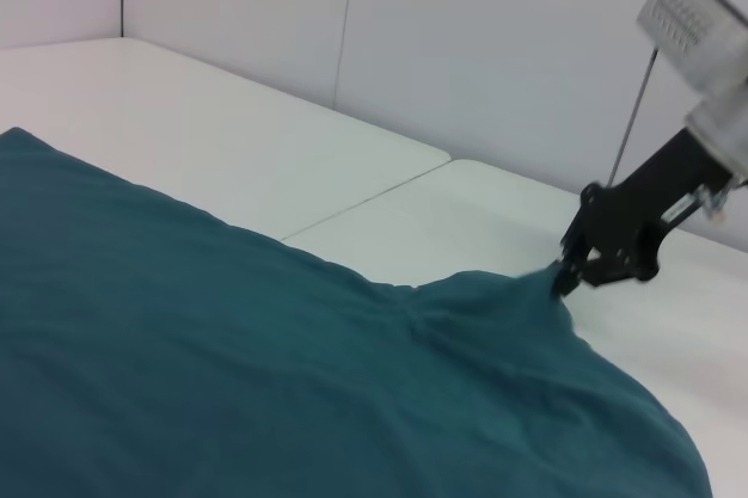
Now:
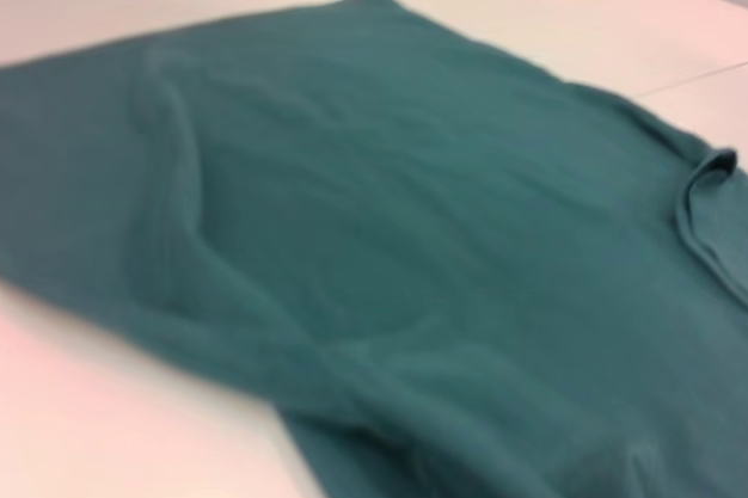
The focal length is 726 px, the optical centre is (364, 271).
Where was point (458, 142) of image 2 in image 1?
[114, 311]
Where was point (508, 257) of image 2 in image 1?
[171, 449]
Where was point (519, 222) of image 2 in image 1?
[183, 402]
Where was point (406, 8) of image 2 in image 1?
[55, 152]
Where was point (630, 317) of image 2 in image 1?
[300, 497]
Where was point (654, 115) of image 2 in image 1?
[314, 255]
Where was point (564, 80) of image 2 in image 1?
[228, 226]
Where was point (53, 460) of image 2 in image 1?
out of view
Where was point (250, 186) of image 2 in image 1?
out of view
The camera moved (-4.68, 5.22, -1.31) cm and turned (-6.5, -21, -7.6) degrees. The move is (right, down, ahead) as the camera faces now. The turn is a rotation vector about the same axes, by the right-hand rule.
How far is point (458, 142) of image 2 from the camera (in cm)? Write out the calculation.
Same point in image 1: (114, 311)
Lens distortion: small
Corrected for the turn = (114, 311) rotated by (6.5, 21, 7.6) degrees = (391, 213)
Shift in y = 213 - 142 = 71 px
Pixels from centre = 213 - 271 = -58 px
Depth = (focal length × move down - pixels from centre × move ahead) / shift = (726 × 5.22 - (-58) × (-1.31)) / 71 = (3789.72 - 75.98) / 71 = 3713.74 / 71 = 52.3 cm
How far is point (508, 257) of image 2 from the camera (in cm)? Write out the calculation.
Same point in image 1: (171, 449)
Lens distortion: small
Corrected for the turn = (171, 449) rotated by (6.5, 21, 7.6) degrees = (427, 351)
Shift in y = 351 - 257 = 94 px
Pixels from centre = 351 - 271 = 80 px
Depth = (focal length × move down - pixels from centre × move ahead) / shift = (726 × 5.22 - 80 × (-1.31)) / 94 = (3789.72 - (-104.8)) / 94 = 3894.52 / 94 = 41.4 cm
